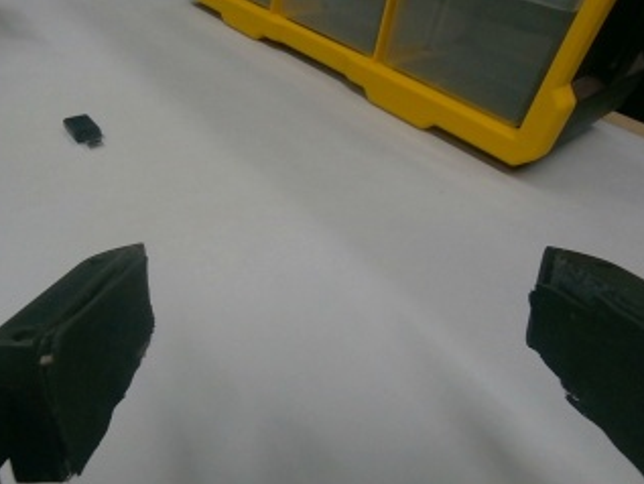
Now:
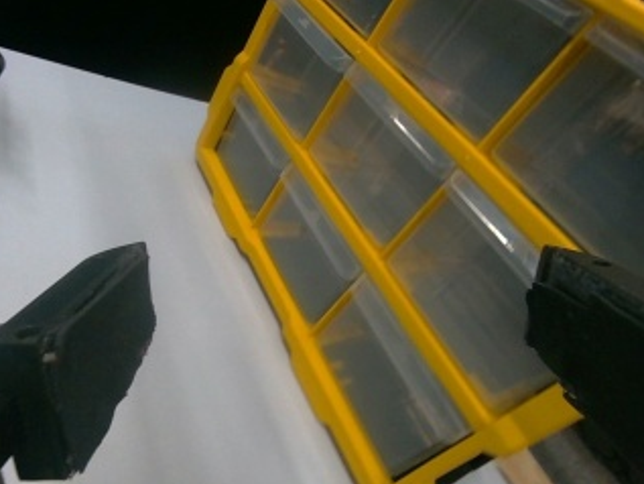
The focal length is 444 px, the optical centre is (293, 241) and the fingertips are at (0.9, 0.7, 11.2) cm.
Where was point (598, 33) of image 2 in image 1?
out of view
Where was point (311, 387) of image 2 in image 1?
[399, 102]
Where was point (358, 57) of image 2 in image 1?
out of view
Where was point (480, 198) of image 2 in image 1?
out of view
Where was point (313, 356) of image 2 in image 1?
[387, 73]
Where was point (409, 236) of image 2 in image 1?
out of view
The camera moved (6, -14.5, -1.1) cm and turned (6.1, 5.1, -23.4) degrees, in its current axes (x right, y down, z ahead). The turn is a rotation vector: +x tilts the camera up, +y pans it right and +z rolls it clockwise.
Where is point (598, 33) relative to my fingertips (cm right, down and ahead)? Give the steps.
Same point in image 1: out of view, so can't triangulate
Estimated depth: about 20.7 cm
Right of the camera: about 14.4 cm
Down from the camera: about -9.8 cm
From the fingertips = (right, down, depth) - fingertips = (14.4, -9.8, 20.7) - (0.9, 0.7, 11.2) = (13.5, -10.5, 9.5) cm
Is that point where the fingertips would close? no
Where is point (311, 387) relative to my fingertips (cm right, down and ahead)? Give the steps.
Same point in image 1: (399, 102)
Lens distortion: small
Without the rotation = (399, 102) rotated by (-6.1, -5.1, 23.4) degrees = (392, 196)
Disparity in y = 196 - 387 = -191 px
Pixels from centre = 196 - 241 = -45 px
Depth = (focal length * move down - pixels from centre * move ahead) / disparity = (444 * (-14.5) - (-45) * (-1.1)) / (-191) = (-6438 - 49.5) / (-191) = -6487.5 / (-191) = 34.0 cm
Right of the camera = (x - centre x) * depth / focal length = (311 - 293) * 34.0 / 444 = 1.4 cm
Down from the camera = (y - centre y) * depth / focal length = (387 - 241) * 34.0 / 444 = 11.2 cm
From the fingertips = (right, down, depth) - fingertips = (1.4, 11.2, 34.0) - (0.9, 0.7, 11.2) = (0.5, 10.5, 22.8) cm
Is that point where the fingertips would close? no
